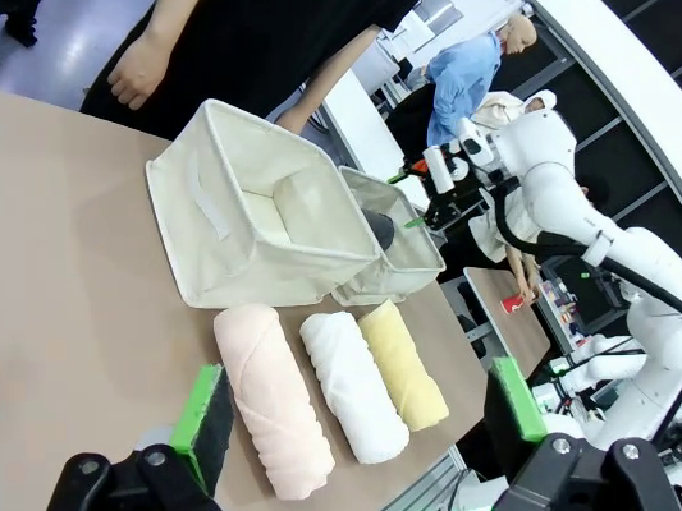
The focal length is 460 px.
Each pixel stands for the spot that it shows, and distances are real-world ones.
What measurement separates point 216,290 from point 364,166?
0.922 m

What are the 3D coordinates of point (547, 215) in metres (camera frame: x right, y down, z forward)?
(0.325, -0.063, 0.683)

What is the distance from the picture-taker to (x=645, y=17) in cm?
316.3

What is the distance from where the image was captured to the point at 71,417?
326 millimetres

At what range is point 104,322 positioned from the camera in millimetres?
408

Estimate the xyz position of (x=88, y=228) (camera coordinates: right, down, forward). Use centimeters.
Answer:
(-27.0, -2.8, 44.8)

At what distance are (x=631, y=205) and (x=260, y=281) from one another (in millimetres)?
4121

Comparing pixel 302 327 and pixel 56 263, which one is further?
pixel 302 327

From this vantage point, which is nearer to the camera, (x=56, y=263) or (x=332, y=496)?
(x=56, y=263)

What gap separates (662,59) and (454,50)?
282.6 cm

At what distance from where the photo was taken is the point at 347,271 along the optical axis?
654 millimetres

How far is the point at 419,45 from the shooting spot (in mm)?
3591

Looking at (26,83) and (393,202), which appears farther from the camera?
(26,83)

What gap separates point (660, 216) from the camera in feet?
11.366

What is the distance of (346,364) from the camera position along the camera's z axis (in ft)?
1.948

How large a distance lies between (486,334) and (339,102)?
128.7 cm

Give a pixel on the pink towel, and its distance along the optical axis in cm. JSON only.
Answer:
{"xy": [270, 399], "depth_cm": 45.6}

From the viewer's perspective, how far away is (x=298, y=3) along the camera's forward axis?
65.7 centimetres
